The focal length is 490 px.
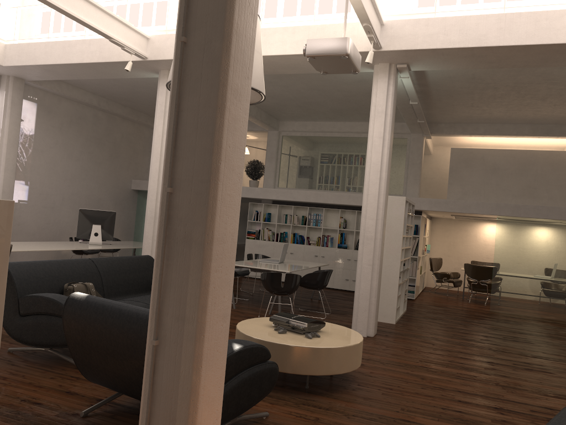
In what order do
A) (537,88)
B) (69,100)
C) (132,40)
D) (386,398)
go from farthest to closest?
(69,100), (537,88), (132,40), (386,398)

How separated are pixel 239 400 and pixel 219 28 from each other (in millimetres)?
3021

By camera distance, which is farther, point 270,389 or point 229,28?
point 270,389

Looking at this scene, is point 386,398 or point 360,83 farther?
point 360,83

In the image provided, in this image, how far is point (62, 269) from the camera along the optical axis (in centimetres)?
679

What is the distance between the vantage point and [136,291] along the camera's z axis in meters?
8.06

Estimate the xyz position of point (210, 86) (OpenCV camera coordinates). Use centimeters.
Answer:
(-44, -77, 302)

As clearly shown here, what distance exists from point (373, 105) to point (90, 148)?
10.1 m

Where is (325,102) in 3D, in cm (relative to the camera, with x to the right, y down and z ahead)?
(117, -303, 1355)

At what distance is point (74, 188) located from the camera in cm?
1502

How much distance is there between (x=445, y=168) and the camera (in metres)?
18.4

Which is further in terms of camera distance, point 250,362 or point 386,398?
point 386,398

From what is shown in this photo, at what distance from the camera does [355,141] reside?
15840 millimetres

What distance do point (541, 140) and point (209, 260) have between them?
15.9 meters

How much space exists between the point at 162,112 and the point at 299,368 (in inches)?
278

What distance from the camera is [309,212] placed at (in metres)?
15.7

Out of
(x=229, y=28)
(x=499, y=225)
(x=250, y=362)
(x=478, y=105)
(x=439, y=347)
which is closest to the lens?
(x=229, y=28)

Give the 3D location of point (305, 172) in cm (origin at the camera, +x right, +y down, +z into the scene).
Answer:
(77, -132, 1637)

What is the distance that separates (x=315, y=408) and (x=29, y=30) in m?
12.3

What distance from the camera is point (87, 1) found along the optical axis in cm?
844

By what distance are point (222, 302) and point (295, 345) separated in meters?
2.55

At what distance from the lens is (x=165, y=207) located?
3056 millimetres

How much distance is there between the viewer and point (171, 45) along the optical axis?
9827mm
